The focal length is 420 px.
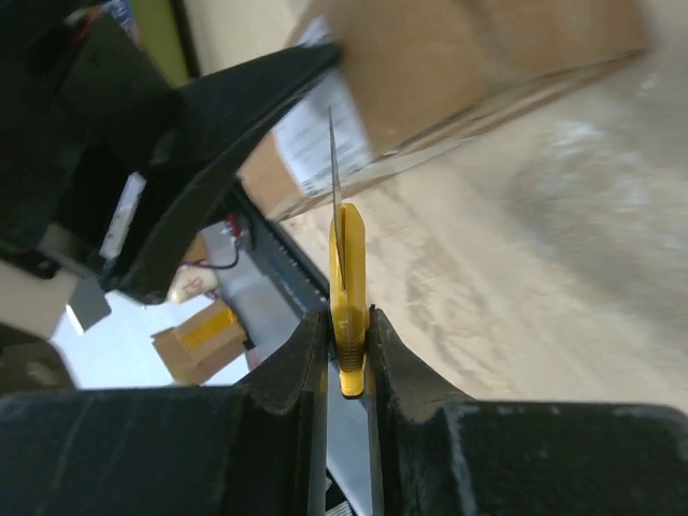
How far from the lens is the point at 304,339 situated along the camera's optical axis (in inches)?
4.31

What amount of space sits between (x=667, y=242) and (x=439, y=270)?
15.0 centimetres

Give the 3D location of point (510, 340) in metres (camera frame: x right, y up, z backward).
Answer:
(0.100, -0.048, -0.268)

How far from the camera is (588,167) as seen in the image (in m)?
0.178

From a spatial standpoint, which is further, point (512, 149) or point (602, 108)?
point (512, 149)

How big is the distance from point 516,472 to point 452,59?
11.8cm

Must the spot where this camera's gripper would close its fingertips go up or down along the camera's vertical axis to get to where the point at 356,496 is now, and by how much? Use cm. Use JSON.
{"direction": "down", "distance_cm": 43.0}

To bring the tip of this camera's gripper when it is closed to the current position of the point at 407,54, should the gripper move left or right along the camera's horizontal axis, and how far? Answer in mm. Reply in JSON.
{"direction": "right", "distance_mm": 19}

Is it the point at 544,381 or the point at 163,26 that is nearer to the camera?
the point at 544,381

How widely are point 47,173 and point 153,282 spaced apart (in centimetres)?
4.7

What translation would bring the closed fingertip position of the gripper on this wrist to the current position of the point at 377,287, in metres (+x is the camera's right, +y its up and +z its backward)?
(0.025, -0.003, -0.242)

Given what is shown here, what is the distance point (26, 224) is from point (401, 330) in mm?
309

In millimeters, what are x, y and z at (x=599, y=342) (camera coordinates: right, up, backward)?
(125, -39, -212)

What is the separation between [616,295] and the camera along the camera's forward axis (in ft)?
0.633

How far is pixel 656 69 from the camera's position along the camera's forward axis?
5.68 inches

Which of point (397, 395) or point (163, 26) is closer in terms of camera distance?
point (397, 395)

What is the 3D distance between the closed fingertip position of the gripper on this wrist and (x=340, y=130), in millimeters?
83

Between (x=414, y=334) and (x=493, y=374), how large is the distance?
8.8 centimetres

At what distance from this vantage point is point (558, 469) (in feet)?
0.099

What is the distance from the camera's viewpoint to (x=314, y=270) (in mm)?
514

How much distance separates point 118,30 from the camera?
0.529ft

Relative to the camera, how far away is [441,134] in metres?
0.151

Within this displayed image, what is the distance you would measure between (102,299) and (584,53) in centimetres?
154.3

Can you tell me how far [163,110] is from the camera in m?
0.181

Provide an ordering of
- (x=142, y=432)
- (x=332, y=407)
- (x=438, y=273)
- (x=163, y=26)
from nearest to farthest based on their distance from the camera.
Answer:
(x=142, y=432)
(x=438, y=273)
(x=163, y=26)
(x=332, y=407)

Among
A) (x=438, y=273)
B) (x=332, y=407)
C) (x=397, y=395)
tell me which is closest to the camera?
(x=397, y=395)

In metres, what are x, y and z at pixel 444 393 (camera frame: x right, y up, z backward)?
(0.017, -0.024, -0.077)
